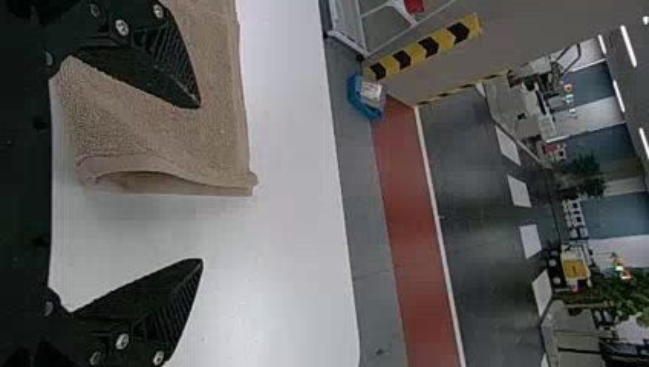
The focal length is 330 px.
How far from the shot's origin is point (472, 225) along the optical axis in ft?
12.183

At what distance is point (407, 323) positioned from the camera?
6.968ft

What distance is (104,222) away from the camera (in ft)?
0.800

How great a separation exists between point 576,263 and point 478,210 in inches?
190.96

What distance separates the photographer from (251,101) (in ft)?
1.275

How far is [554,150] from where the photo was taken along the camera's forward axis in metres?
12.350

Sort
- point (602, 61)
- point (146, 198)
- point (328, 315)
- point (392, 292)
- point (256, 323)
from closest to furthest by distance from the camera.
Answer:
point (146, 198) → point (256, 323) → point (328, 315) → point (392, 292) → point (602, 61)

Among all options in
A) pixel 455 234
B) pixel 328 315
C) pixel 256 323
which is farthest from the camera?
pixel 455 234

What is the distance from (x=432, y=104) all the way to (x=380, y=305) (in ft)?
7.788

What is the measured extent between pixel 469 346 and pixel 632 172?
1265.2 centimetres

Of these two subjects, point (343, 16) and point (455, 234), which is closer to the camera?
point (343, 16)

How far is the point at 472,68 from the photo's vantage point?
2380mm

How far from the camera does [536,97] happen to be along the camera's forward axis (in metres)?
7.931

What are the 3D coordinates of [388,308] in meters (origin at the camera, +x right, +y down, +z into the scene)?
(0.350, 0.754, 1.980)

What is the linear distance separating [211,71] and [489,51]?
2.322 meters

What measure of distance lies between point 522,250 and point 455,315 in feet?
11.908

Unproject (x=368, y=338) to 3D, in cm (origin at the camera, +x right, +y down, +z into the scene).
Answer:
(20.6, 83.5, 176.2)

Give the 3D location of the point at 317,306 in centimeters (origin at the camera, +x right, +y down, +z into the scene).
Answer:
(-1.4, 14.6, 38.9)

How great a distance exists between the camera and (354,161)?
6.716ft

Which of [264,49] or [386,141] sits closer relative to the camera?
[264,49]

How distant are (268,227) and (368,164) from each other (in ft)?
6.061

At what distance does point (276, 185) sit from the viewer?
0.386 m
